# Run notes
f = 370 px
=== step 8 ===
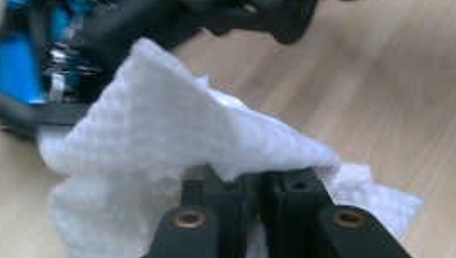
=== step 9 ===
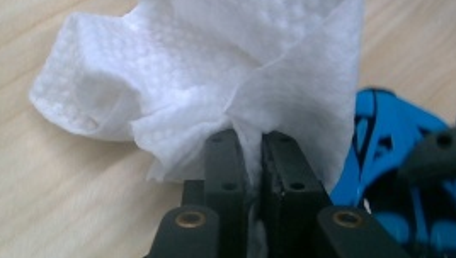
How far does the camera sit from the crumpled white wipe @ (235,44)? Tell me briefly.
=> 9.7 centimeters or so.
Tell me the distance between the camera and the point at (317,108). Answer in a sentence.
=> I'd say 8.7 centimeters.
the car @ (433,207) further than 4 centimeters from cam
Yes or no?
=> yes
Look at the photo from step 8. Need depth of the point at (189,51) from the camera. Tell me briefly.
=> 18.3 centimeters or so.
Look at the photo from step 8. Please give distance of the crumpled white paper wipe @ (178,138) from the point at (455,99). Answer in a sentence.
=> That's roughly 19.6 centimeters.
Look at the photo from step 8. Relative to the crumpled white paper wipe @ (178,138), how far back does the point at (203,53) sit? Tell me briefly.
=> 9.9 centimeters more distance.
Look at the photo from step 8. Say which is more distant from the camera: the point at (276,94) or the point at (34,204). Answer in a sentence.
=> The point at (276,94) is the more distant one.
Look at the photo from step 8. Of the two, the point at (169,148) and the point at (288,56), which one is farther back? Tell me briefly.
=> The point at (288,56).
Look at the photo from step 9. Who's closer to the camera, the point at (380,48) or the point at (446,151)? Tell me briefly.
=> Going with the point at (446,151).
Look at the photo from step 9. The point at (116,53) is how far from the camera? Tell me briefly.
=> Looks like 9.8 centimeters.
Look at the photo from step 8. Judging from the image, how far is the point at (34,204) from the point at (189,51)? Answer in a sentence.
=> My estimate is 9.9 centimeters.
